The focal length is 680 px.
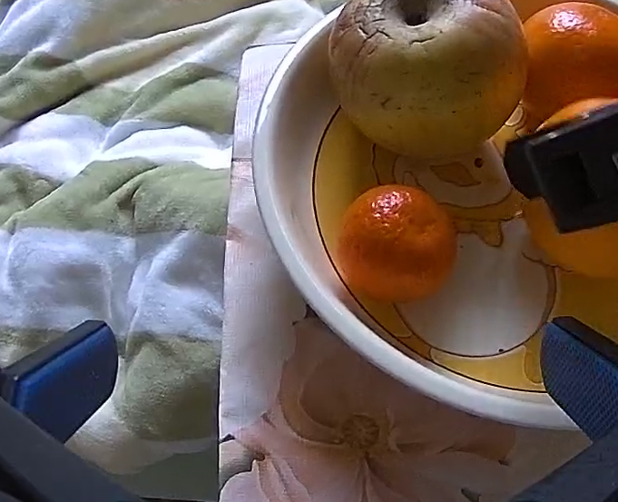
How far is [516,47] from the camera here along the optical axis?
0.208 meters

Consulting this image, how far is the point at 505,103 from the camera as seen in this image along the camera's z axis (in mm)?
214

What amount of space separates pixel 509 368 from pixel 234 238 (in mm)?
100

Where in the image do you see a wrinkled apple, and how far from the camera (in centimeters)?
(424, 56), 20.0 centimeters

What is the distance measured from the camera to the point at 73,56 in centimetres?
53.9

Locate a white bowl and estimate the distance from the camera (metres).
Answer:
[290, 255], 0.193 metres

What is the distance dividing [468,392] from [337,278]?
0.188 ft

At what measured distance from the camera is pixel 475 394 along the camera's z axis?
0.171m

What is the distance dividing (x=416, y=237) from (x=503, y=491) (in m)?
0.081

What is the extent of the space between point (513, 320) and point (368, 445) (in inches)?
2.41

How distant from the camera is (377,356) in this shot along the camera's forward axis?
0.178 meters

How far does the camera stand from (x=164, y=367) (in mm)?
402

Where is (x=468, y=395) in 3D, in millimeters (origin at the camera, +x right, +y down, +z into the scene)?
(41, 38, 171)

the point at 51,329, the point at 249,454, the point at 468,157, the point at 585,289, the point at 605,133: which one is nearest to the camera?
the point at 605,133

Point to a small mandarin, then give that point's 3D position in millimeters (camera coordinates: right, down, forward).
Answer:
(396,241), at (25, -2, 194)

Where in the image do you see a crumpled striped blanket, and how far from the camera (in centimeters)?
[9, 45], 54.3 centimeters

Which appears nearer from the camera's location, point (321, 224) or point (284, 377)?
point (284, 377)

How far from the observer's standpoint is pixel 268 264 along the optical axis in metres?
0.223

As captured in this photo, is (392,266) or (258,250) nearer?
(392,266)

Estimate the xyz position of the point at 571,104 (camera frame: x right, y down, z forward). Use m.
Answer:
(0.088, -0.047, 0.211)

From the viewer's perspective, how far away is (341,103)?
227mm
